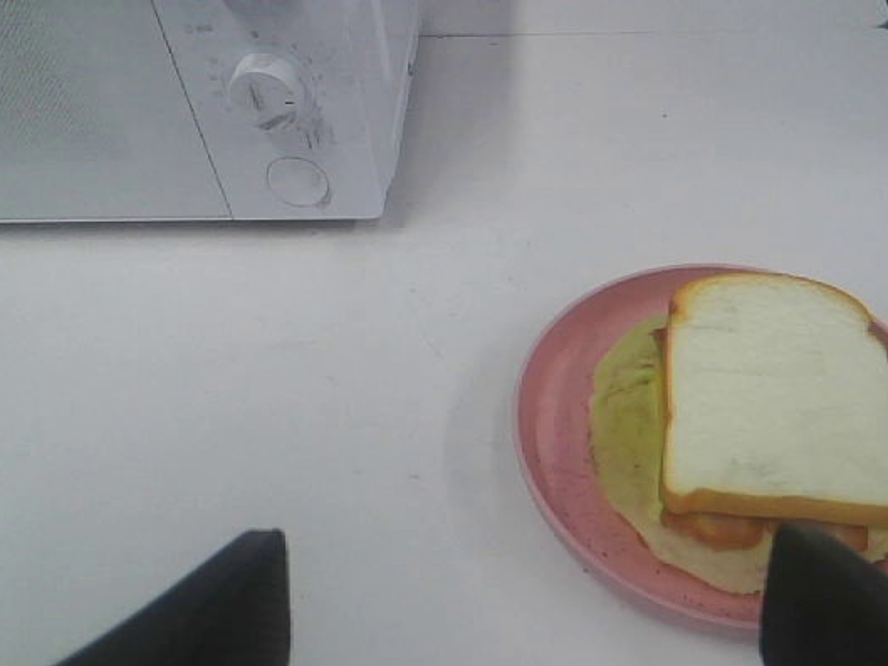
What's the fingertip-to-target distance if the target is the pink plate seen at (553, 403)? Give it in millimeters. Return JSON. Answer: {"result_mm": 317}
